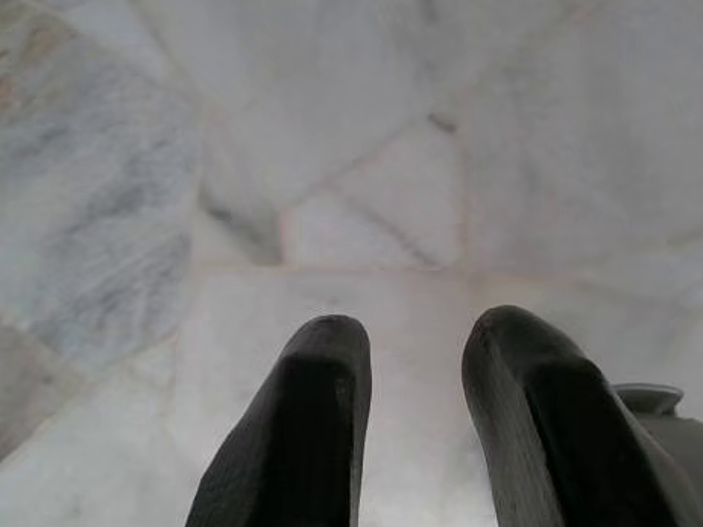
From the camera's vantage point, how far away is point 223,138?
702mm

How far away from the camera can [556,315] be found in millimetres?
643

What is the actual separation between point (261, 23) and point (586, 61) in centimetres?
35.9

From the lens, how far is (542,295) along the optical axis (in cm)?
64.7

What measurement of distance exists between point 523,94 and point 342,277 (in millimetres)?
276

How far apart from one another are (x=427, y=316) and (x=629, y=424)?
59.5cm

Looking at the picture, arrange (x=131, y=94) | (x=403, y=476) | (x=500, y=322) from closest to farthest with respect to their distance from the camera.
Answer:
1. (x=500, y=322)
2. (x=403, y=476)
3. (x=131, y=94)

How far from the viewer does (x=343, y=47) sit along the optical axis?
27.37 inches

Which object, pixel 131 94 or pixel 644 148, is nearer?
pixel 644 148

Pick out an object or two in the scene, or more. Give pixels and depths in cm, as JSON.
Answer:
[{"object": "pale floor", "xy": [340, 114], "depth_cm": 68.8}]

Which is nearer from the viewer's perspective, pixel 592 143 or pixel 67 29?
pixel 592 143

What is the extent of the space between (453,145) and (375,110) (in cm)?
9.3

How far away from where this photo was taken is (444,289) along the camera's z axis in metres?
0.659

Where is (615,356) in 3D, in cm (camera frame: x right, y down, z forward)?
(27.6, 9.7, 63.2)

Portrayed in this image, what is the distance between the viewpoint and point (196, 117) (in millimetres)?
708

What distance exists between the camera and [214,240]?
0.693 m

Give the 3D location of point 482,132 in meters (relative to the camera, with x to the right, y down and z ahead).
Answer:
(0.141, -0.140, 0.669)

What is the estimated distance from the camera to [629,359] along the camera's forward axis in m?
0.630
